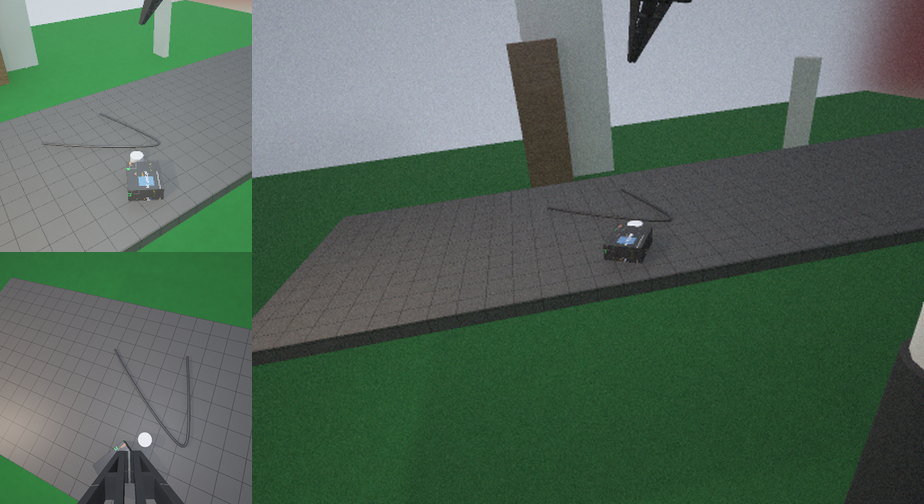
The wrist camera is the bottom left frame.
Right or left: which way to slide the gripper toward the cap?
right
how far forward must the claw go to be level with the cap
about 10.4 inches
